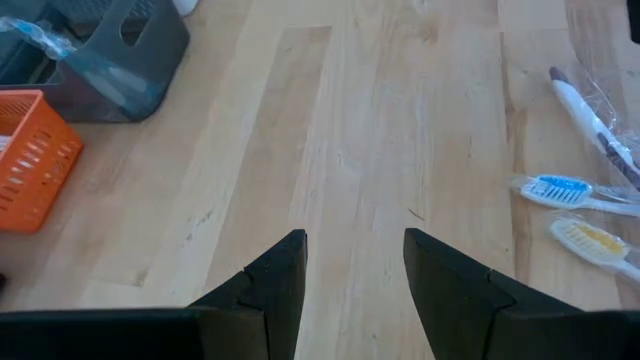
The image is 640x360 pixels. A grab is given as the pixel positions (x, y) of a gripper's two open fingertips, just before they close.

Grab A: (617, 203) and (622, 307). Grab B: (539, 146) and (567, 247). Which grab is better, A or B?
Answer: B

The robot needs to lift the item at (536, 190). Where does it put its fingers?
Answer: [[552, 168], [553, 224]]

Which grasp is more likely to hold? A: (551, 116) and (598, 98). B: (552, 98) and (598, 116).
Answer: A

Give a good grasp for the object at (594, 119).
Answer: [[552, 113], [596, 101]]

